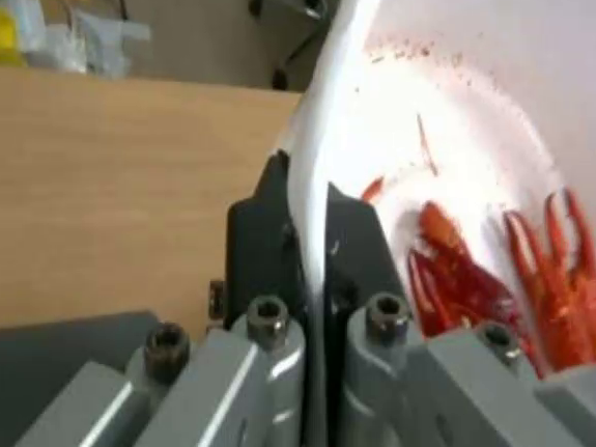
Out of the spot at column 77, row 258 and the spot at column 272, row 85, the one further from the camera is the spot at column 272, row 85.
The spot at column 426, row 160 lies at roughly twenty-three centimetres from the camera.
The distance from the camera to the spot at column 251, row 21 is two hundred twenty-two centimetres.
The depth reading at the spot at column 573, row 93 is twenty-four centimetres.
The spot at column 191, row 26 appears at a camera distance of two hundred two centimetres.
